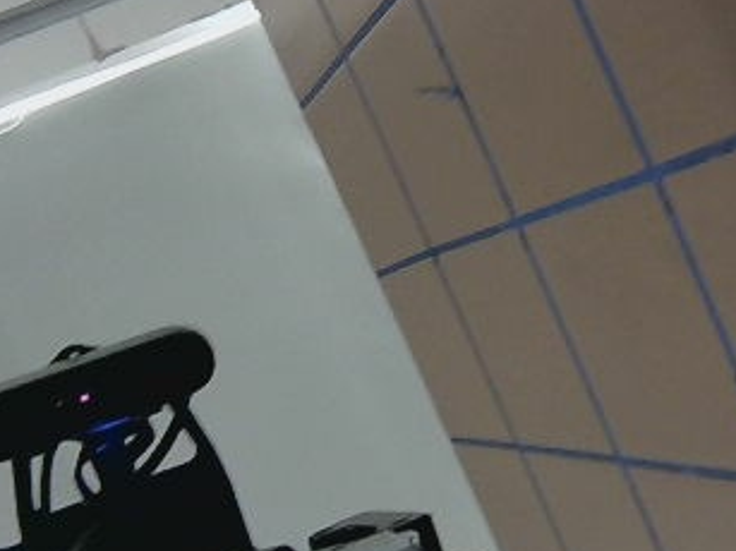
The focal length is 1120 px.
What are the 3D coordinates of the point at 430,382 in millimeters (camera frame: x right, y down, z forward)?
(81, 140, 1454)

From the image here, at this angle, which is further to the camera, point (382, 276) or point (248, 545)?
point (382, 276)

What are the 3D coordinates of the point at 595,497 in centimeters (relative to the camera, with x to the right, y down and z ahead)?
(23.0, 22.5, 112.8)

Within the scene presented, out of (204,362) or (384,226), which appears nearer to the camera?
(204,362)

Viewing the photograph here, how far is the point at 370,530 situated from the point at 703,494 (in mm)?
671

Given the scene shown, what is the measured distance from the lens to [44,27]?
144.1 centimetres

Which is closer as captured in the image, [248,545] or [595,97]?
[248,545]

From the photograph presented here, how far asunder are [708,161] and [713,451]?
0.263 meters

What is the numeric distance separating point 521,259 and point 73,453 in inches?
29.30

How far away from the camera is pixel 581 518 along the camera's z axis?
1194mm

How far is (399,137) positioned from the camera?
1.192 m

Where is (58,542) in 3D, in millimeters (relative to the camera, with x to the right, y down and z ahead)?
(-95, 82, 339)

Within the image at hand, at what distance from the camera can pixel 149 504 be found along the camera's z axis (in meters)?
0.336

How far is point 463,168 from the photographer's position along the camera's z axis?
1.076 m

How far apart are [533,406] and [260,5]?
2.075 ft

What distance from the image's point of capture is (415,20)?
1.030 m

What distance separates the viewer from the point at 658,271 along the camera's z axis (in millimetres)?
839

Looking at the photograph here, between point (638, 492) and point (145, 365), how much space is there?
0.769 meters

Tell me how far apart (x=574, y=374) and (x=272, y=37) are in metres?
0.645

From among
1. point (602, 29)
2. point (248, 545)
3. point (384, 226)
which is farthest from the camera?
point (384, 226)

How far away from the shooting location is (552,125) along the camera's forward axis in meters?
0.890

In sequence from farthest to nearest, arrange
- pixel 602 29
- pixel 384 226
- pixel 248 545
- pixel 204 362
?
pixel 384 226
pixel 602 29
pixel 204 362
pixel 248 545

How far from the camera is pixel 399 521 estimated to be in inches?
12.20
